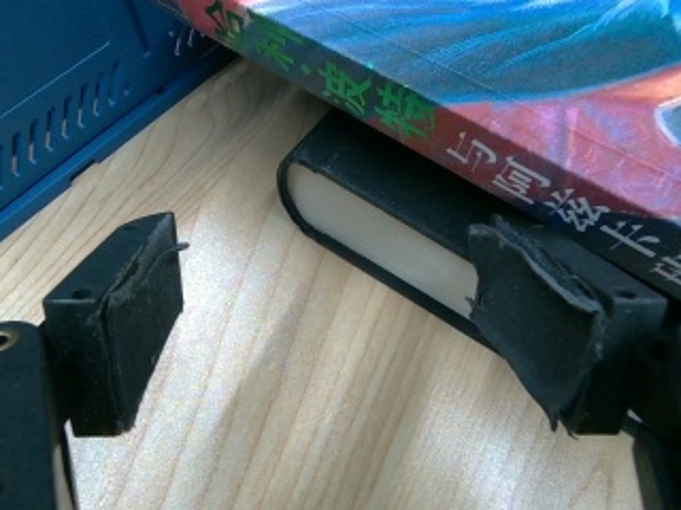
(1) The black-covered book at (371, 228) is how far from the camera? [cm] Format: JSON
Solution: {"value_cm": 12.2}
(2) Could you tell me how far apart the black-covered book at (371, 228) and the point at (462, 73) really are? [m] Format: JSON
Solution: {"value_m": 0.042}
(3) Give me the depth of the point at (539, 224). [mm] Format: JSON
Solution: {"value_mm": 93}
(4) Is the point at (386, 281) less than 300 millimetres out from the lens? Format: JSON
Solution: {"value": true}
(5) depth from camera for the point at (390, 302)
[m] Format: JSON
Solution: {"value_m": 0.138}
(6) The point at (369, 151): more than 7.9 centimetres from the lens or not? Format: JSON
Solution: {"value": true}
